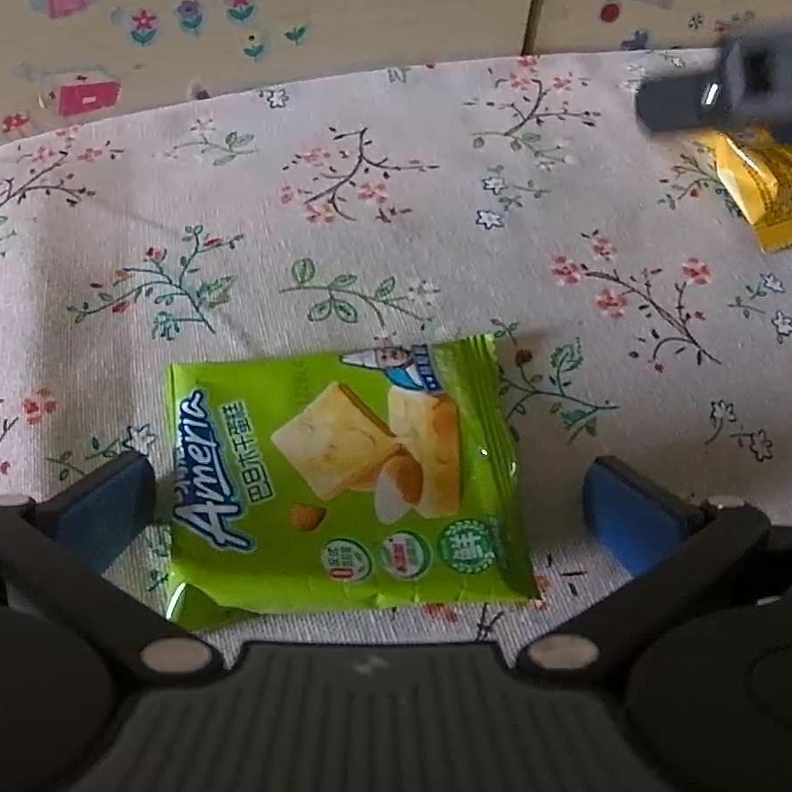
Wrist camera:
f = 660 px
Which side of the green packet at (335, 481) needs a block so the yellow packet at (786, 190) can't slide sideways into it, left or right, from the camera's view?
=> right
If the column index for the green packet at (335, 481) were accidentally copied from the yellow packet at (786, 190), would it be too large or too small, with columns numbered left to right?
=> too large
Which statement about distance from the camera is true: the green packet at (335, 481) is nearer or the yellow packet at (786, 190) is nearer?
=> the green packet is nearer
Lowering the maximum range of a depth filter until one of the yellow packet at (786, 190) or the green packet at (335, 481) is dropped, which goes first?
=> the yellow packet
